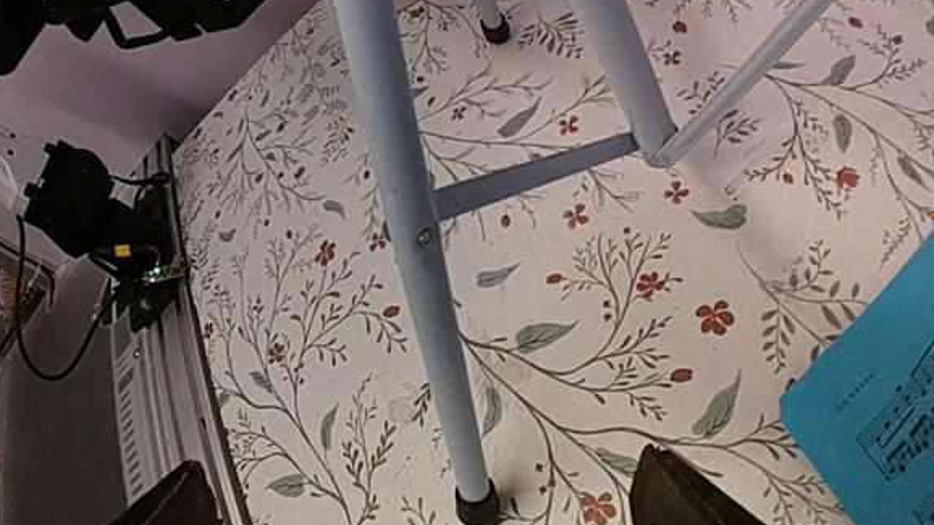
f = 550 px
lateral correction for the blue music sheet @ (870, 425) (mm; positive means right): 172
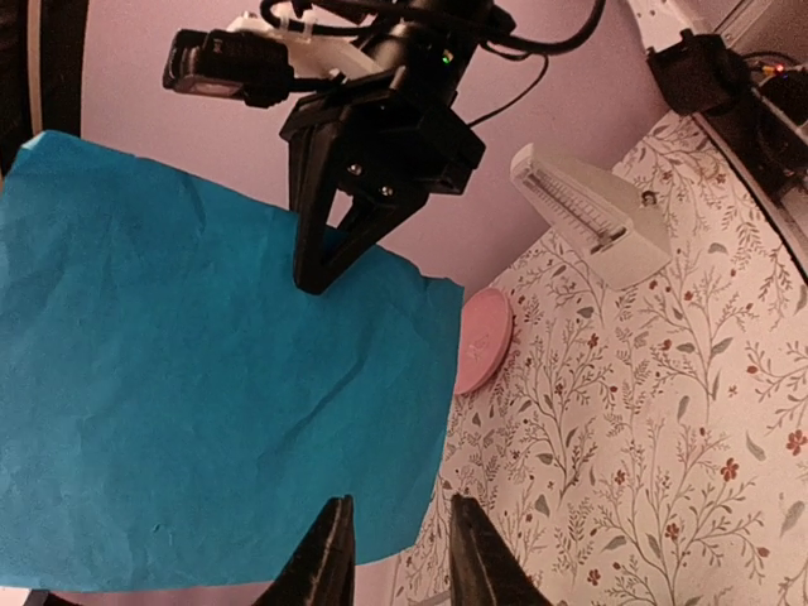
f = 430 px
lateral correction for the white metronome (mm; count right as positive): 210
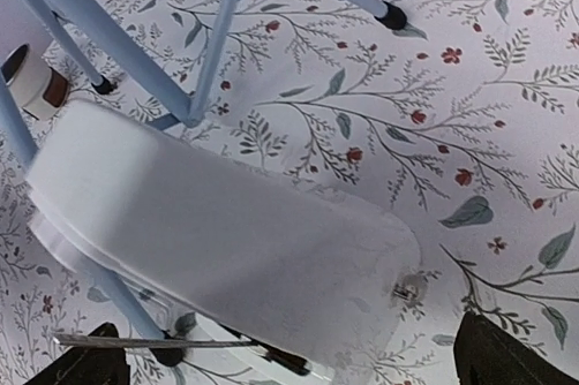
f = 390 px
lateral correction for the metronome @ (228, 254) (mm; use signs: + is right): -14
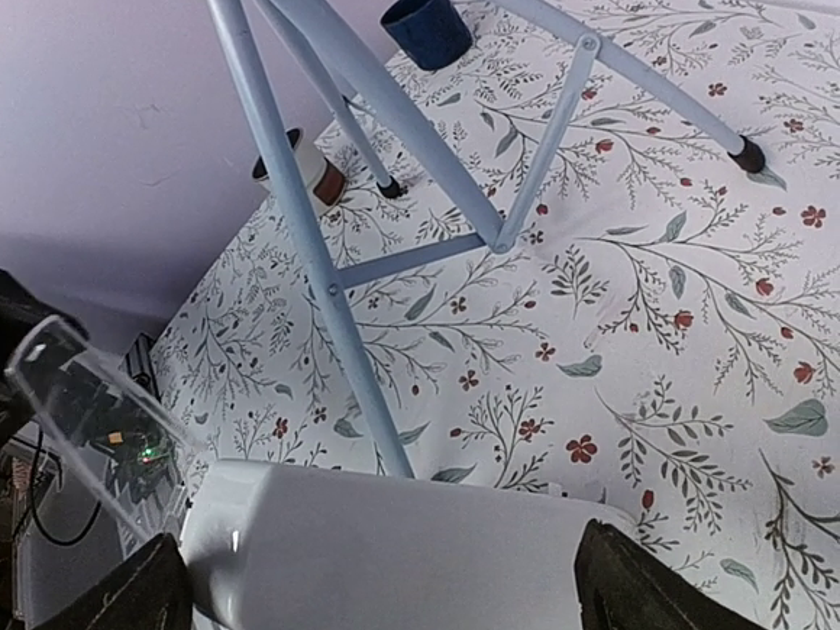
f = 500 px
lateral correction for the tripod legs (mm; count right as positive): -15
